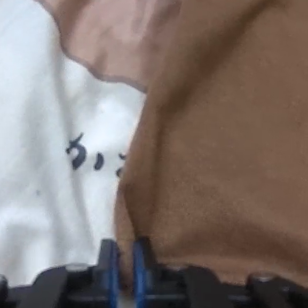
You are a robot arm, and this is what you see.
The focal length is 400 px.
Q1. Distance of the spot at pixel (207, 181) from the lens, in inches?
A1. The depth is 6in.

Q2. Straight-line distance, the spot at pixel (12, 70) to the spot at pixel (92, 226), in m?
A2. About 0.08m apart.

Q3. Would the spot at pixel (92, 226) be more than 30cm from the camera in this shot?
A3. Nope.

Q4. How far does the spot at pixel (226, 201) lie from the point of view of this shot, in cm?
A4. Its depth is about 16cm.

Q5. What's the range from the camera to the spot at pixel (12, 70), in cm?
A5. Approximately 16cm.

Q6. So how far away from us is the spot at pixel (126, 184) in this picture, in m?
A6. Approximately 0.15m.

